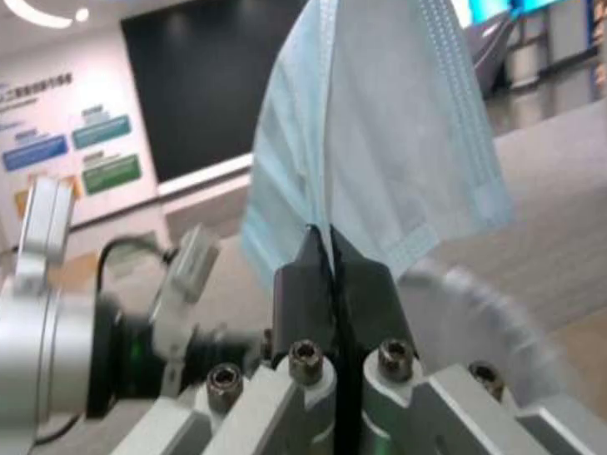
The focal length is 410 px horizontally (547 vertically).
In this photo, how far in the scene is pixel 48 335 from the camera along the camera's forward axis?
24.6 centimetres

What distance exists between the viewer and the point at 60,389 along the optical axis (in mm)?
250

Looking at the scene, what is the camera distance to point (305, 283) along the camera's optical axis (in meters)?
0.12

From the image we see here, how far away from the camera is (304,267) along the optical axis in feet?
0.41

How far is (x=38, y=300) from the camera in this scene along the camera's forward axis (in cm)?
25.2

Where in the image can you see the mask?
[379, 123]

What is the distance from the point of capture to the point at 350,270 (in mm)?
118

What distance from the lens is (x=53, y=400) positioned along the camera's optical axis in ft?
0.82

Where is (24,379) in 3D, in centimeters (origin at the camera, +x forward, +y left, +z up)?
(23.5, 17.1, -7.0)

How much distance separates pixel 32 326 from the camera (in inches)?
9.53
